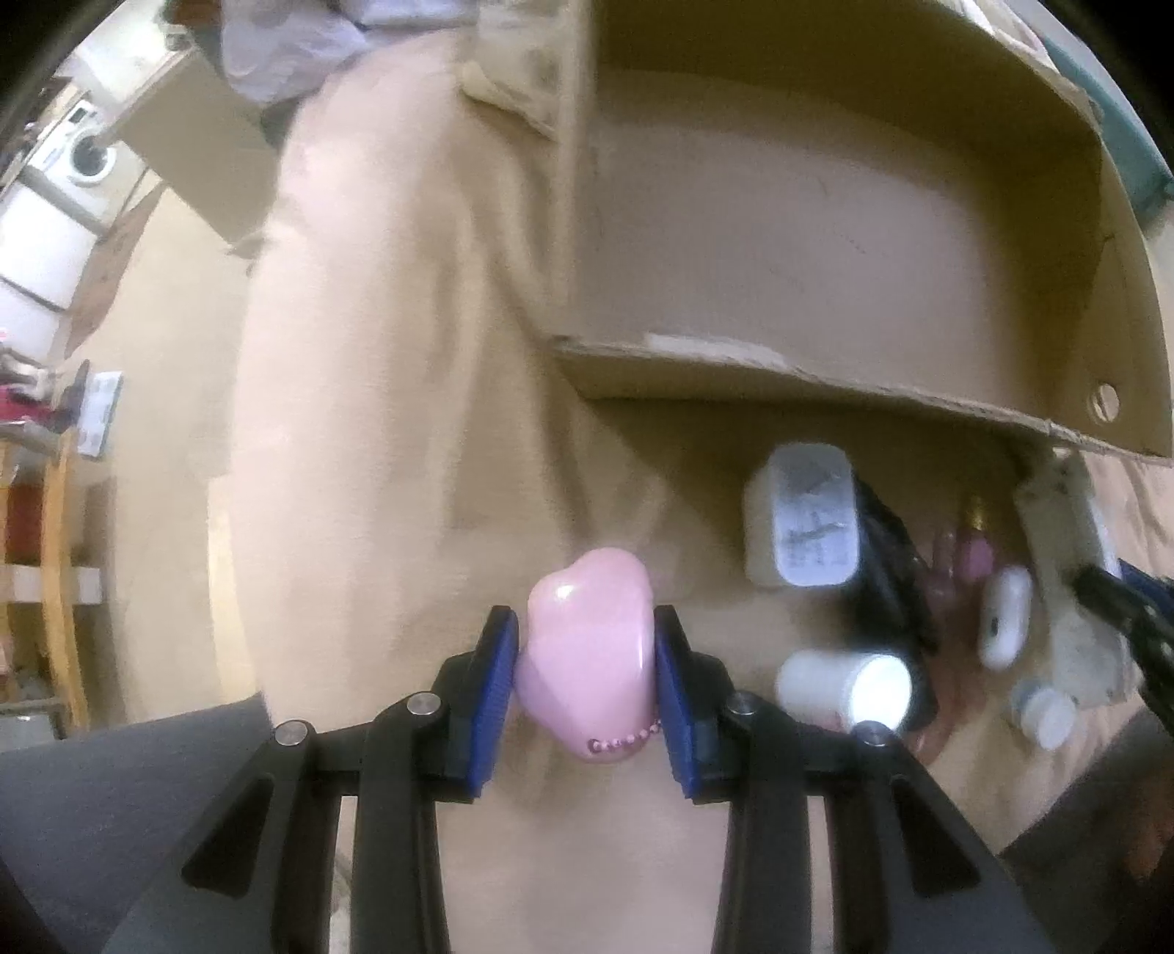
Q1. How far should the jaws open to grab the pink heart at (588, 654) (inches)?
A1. 1.2 in

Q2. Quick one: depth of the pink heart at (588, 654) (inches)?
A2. 3.7 in

